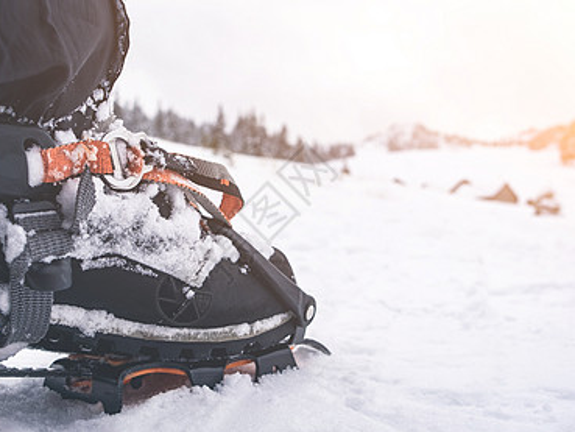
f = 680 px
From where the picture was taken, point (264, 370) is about 475 millimetres away.
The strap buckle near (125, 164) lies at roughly 406 millimetres from the camera.
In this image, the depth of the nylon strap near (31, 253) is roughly 368 millimetres.
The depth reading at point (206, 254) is 450 millimetres.
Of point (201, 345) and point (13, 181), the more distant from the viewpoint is point (201, 345).
